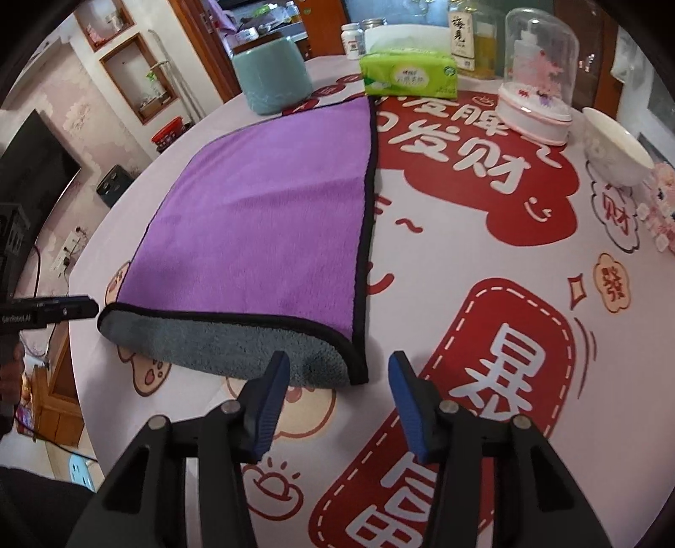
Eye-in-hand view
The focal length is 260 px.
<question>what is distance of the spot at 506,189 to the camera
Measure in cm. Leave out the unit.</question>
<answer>17.7</answer>
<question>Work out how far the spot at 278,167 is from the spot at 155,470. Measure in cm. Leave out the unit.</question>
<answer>26.8</answer>
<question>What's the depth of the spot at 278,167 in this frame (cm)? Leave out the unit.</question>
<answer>24.3</answer>
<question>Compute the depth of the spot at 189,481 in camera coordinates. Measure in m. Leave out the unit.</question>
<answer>0.129</answer>
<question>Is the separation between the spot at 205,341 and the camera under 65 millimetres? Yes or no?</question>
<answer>no</answer>
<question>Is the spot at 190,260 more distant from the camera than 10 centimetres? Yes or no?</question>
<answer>yes</answer>
